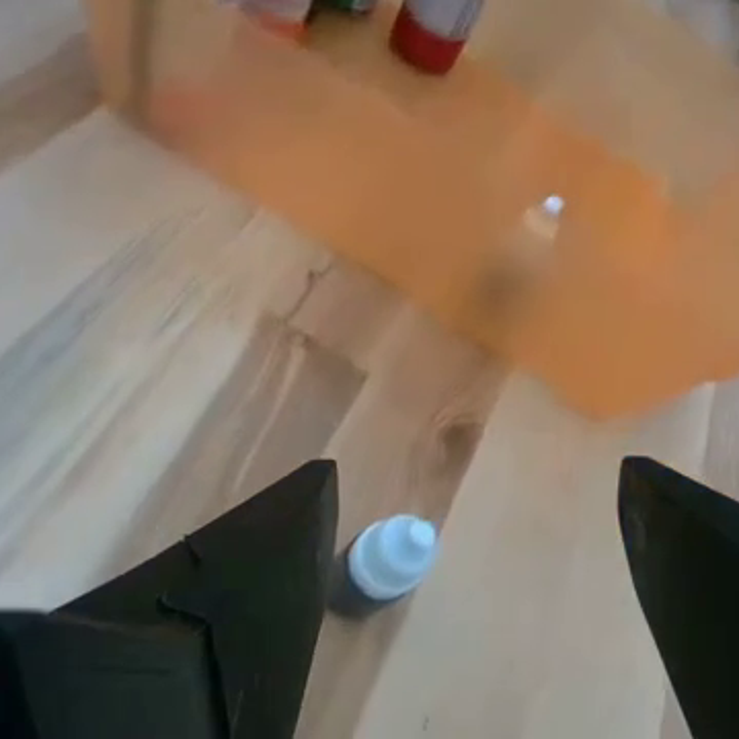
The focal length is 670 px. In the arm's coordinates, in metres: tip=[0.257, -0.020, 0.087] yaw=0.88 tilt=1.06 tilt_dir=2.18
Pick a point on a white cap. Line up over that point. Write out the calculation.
White cap: pixel (393, 551)
Going straight down, the gripper lands at: (316, 636)
Error right in the image ≈ 0.004 m
Error up in the image ≈ 0.010 m
Image right, in the arm's axes = (cos(yaw), sin(yaw)) = (cos(0.88), sin(0.88)) = (0.637, 0.771)
Image up, in the arm's axes = (-sin(yaw), cos(yaw)) = (-0.771, 0.637)
Move = error right × image right + error up × image up = 0.004 × (0.637, 0.771) + 0.010 × (-0.771, 0.637) = (-0.005, 0.009) m
Target = tip + move = (0.257, -0.020) + (-0.005, 0.009) = (0.252, -0.011) m
Length of the move = √((-0.005)² + 0.009²) = 0.010 m
Lined up before the move (within 0.02 m)? 0.010 < 0.02, so yes
